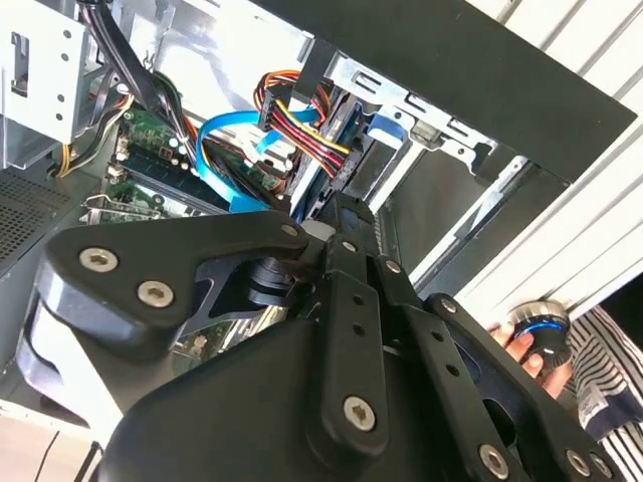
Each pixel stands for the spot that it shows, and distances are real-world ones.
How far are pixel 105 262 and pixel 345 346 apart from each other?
0.049 metres

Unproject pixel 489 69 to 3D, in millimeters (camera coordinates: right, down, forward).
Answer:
(66, -65, 153)

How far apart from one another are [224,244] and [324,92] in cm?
17.1

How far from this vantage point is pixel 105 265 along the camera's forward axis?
74mm

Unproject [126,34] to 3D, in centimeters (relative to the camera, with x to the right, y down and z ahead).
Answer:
(-12.8, -13.4, 26.0)

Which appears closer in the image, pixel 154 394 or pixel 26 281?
pixel 154 394

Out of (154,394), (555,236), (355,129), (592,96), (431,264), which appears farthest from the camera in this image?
(555,236)

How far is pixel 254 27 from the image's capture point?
15.4cm

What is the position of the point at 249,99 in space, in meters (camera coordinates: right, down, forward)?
(-0.060, -0.119, 0.341)

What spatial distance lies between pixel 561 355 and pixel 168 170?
455mm

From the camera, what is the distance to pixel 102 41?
200 mm

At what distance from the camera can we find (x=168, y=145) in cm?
35.1

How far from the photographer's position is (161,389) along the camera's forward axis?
0.063 meters

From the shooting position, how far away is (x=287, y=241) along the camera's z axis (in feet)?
0.371

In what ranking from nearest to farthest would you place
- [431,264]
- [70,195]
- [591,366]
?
[431,264] → [70,195] → [591,366]

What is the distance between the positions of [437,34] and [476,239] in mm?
100

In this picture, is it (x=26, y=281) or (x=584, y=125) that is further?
(x=26, y=281)

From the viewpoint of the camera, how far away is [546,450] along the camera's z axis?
0.085m

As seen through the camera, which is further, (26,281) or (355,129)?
(26,281)

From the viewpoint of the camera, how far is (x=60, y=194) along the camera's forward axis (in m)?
0.355

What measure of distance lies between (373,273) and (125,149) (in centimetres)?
30.6

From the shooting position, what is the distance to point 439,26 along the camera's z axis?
5.71 inches

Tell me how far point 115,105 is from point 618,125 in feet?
1.066
